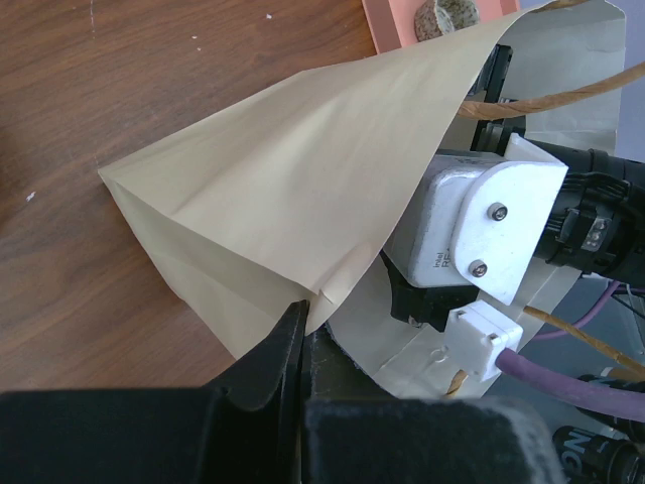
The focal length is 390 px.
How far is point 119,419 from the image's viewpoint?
0.032 m

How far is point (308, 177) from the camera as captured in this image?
15.9 centimetres

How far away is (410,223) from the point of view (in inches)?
5.06

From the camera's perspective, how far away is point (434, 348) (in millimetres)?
245

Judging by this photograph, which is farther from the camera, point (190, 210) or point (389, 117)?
point (190, 210)

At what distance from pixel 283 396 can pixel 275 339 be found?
0.032 metres

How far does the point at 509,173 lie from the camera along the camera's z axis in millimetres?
113

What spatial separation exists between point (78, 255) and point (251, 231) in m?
0.243

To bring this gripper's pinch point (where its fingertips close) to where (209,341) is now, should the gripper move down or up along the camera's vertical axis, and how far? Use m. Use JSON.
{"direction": "down", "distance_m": 0.068}

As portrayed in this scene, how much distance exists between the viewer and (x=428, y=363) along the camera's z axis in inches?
9.44

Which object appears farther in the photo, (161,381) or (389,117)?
(161,381)

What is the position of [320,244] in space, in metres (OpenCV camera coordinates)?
(-0.003, 0.000, 0.139)

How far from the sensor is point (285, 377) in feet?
0.263

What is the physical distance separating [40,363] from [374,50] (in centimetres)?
45.7

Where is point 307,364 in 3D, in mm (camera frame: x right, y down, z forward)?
(-5, 27, 88)

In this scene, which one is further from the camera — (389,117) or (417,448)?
(389,117)

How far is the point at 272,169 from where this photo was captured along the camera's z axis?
0.168m

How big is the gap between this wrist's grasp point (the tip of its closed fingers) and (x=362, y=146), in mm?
66

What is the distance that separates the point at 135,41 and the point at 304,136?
26.6cm

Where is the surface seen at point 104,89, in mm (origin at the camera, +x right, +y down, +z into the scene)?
(-190, -132, 329)

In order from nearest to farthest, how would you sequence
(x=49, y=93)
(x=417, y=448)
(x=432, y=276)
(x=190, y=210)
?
(x=417, y=448)
(x=432, y=276)
(x=190, y=210)
(x=49, y=93)

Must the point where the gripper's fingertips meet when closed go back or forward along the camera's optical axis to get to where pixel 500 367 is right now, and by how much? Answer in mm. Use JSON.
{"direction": "back", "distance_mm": 30}

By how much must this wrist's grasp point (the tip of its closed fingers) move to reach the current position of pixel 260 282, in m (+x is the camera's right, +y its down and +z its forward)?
(-0.019, -0.009, 0.009)

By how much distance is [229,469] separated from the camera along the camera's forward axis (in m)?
0.044

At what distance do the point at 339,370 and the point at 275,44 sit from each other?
398mm

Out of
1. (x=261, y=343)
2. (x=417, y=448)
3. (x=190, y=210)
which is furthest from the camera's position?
(x=190, y=210)

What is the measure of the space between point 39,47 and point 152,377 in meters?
0.288
